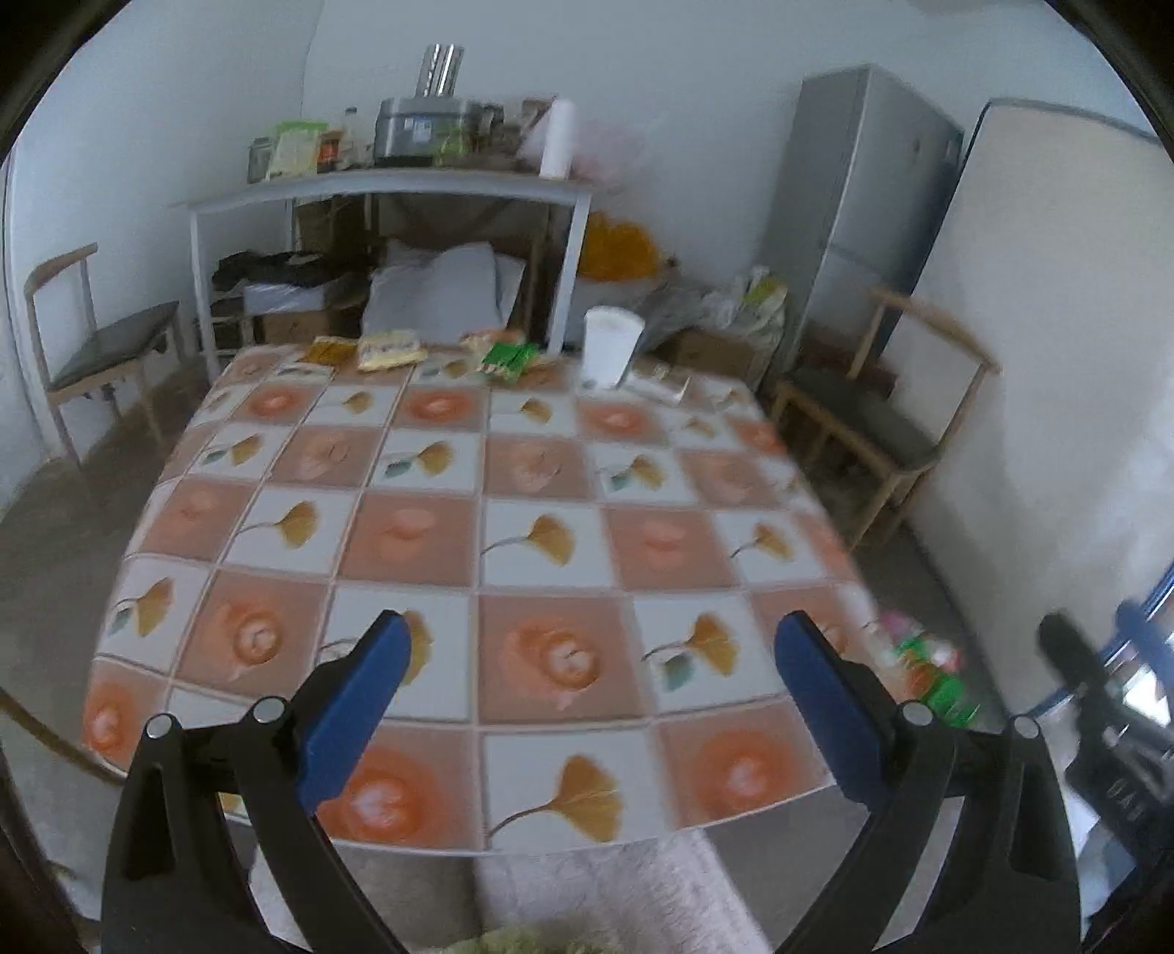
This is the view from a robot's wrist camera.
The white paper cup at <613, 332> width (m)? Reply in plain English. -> Around 0.062 metres across.
